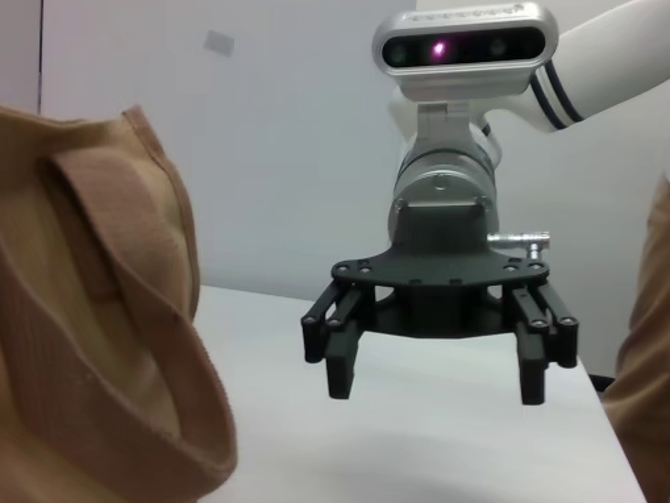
Check whether the distance from the camera to point (340, 113) exceeds 200 centimeters. Reply YES or NO.
NO
Of point (221, 236) and point (495, 361), is the latter farther from the camera? Reply YES or NO.
NO
Tell me the distance between point (306, 15) and point (524, 216). Reply in plain English.
It's about 133.4 centimeters.
How far off is point (306, 15) from whoever took this picture? Reply in plain English.
It's about 87.0 centimeters away.
point (242, 73) vs point (524, 216), which is further away
Reply in plain English.
My answer is point (524, 216).
Depth reading at point (216, 25)? Reply in plain English.
The camera is 88.4 centimeters from point (216, 25).
